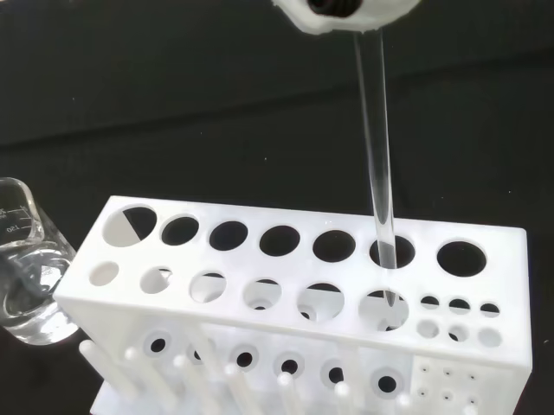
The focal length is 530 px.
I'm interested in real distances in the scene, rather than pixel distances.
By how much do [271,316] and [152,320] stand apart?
126 millimetres

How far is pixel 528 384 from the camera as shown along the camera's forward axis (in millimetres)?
293

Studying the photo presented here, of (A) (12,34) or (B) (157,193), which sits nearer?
(B) (157,193)

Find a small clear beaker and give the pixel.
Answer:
[24,268]

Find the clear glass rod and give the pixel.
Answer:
[377,164]

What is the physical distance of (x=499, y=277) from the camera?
0.24 m

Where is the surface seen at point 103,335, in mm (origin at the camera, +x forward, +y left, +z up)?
(296, 98, -71)

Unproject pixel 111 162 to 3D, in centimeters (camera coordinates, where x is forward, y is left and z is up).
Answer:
(47.6, 15.1, 4.2)

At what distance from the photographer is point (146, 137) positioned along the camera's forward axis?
491mm

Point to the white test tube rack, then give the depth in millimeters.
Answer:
[285, 293], 252 millimeters

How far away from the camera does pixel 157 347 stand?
0.34 m

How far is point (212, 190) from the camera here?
432 mm

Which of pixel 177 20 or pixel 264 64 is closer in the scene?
pixel 264 64

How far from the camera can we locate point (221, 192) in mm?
429

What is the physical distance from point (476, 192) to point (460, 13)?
245mm

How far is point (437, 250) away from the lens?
0.26 meters

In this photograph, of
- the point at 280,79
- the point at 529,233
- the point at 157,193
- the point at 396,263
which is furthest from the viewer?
the point at 280,79

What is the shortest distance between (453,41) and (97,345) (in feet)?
1.38

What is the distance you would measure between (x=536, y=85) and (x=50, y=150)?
43.8cm

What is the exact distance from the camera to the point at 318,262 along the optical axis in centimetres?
26.0
